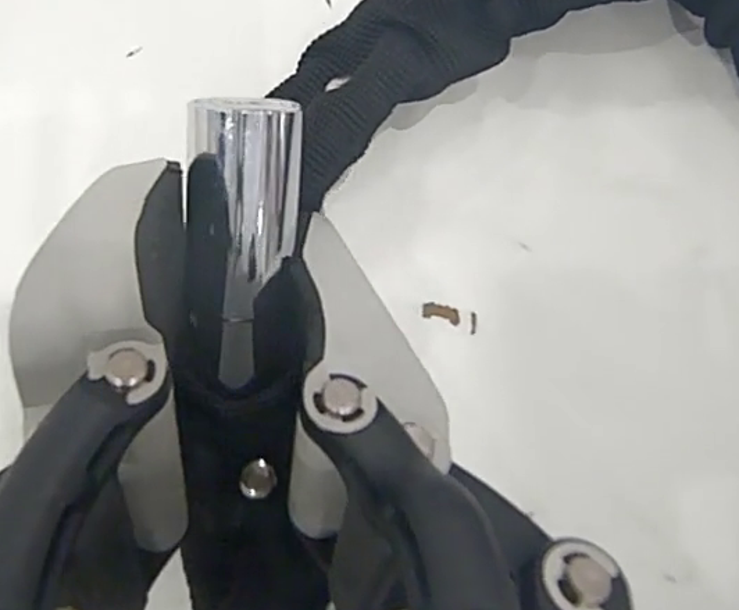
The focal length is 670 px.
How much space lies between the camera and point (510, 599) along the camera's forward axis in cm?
7.4

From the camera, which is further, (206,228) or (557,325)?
(557,325)

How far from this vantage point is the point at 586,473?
15.0 centimetres

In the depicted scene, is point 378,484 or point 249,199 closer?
point 378,484

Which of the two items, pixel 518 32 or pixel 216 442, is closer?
pixel 216 442

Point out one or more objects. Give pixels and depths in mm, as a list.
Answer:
- chrome cylinder (242,200): 104 mm

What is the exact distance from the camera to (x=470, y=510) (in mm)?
82

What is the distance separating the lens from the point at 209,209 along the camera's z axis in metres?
0.104

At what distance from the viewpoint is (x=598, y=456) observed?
15.0 cm

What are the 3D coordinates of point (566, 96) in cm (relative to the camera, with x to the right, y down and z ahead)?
(4.5, -4.8, 15.8)

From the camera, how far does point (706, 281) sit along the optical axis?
15.9cm

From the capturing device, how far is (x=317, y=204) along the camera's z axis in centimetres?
12.9

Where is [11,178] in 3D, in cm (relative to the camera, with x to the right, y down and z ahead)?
(-7.7, -2.7, 13.2)

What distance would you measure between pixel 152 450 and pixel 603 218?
0.114m

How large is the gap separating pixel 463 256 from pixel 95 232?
0.082 meters

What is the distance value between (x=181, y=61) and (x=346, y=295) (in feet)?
0.244

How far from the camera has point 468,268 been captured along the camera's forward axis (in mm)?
150

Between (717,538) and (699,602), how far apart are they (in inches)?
0.52
